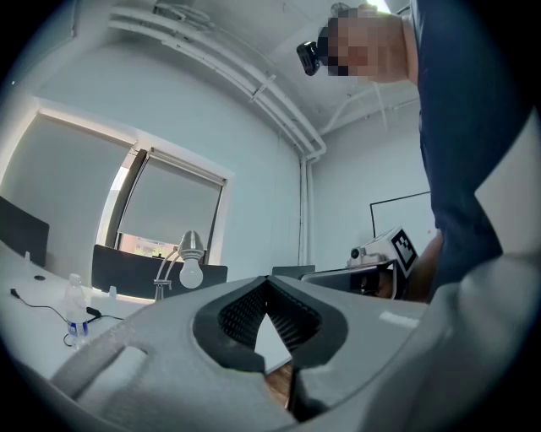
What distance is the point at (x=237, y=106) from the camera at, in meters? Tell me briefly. It's about 1.22 m away.
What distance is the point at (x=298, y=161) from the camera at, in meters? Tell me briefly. It's about 1.98 m away.
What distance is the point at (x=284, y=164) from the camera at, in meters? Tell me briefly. It's about 1.65 m away.
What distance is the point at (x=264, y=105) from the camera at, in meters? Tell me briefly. It's about 1.28 m away.
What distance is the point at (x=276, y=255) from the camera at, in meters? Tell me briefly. It's about 1.30 m away.
